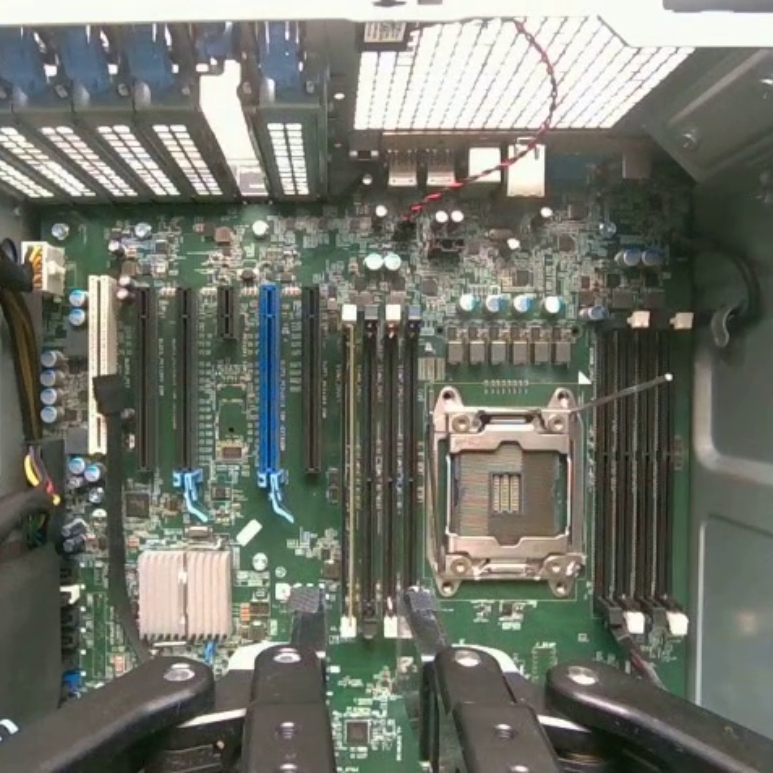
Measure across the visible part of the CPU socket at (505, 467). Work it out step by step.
Physical size ≈ 8.5 cm
Edges: (505, 407), (505, 579)
Size in the image = 579 − 407 = 172 px
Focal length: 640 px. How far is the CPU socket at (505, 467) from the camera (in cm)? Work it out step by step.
Distance from the camera = focal length × physical size ÷ size in the image = 640 × 8.5 ÷ 172 = 31.6 cm
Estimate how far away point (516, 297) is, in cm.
31.5
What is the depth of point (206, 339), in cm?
32.0
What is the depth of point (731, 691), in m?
0.287
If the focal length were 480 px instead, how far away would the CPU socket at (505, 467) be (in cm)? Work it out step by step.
Distance from the camera = focal length × physical size ÷ size in the image = 480 × 8.5 ÷ 172 = 23.7 cm
